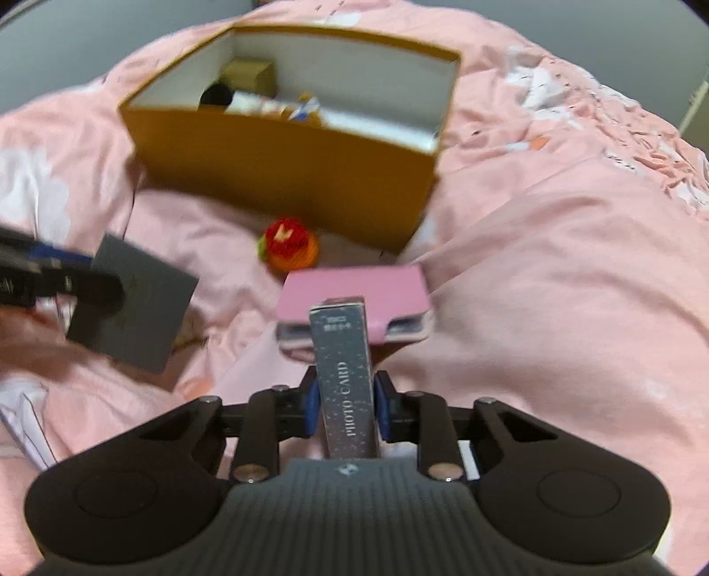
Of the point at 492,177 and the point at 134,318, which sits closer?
the point at 134,318

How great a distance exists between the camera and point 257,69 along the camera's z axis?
0.340m

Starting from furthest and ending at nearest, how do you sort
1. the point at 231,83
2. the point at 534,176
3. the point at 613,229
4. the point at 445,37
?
the point at 445,37 > the point at 231,83 > the point at 534,176 > the point at 613,229

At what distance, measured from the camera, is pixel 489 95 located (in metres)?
0.384

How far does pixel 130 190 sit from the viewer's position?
277 millimetres

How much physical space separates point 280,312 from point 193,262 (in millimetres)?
97

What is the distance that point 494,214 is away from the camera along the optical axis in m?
0.225

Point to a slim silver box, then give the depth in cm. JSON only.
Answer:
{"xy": [341, 337], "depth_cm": 12.4}

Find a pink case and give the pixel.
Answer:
[355, 293]

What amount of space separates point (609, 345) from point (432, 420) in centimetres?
10.9

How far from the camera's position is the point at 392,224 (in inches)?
10.20

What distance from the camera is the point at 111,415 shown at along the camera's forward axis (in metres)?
0.190

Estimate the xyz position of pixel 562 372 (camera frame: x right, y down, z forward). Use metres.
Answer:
(0.098, 0.034, 0.127)

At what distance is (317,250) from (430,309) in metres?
0.131

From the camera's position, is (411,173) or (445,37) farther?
(445,37)

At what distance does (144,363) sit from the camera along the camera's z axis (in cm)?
18.3

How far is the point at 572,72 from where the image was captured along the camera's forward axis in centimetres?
59.7

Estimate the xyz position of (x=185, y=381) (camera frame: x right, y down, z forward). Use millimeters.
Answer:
(-125, 64, 228)

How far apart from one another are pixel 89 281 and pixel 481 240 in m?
0.249
